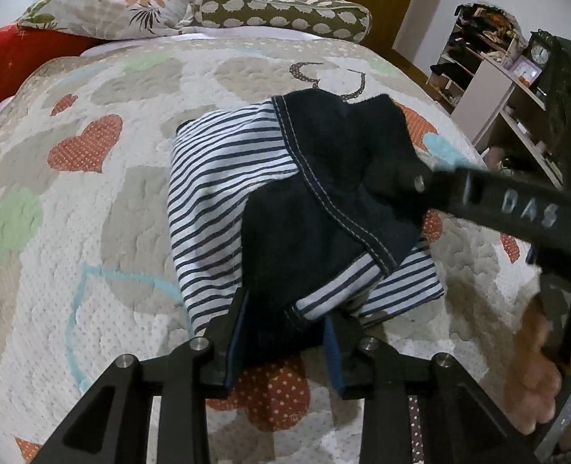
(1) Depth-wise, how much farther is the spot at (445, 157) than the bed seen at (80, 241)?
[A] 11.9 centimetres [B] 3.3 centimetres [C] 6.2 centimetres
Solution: A
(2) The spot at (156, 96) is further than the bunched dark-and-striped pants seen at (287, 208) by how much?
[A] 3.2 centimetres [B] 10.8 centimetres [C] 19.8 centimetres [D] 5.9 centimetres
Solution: B
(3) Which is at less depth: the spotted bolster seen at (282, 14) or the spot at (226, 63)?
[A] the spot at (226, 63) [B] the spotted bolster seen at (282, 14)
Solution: A
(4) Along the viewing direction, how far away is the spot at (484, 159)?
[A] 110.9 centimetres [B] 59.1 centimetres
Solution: A
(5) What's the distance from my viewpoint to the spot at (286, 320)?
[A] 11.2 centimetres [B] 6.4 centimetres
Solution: A
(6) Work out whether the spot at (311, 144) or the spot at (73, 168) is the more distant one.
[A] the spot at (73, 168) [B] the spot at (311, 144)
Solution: A
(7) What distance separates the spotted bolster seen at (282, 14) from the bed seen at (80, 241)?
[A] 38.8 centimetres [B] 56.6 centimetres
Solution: B
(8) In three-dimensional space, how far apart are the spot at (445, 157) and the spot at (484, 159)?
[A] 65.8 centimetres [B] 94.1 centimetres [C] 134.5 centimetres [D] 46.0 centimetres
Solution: C
